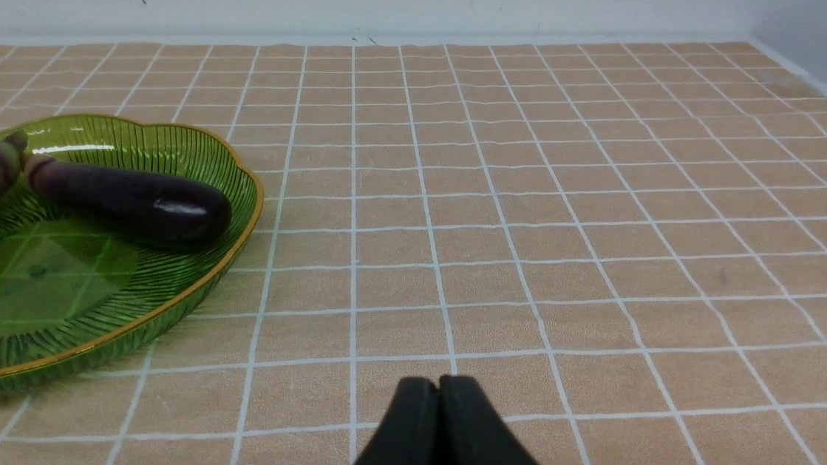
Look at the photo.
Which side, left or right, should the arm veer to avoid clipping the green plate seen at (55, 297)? Right.
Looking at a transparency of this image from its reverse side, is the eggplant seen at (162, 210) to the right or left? Right.
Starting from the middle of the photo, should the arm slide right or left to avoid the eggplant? Right.
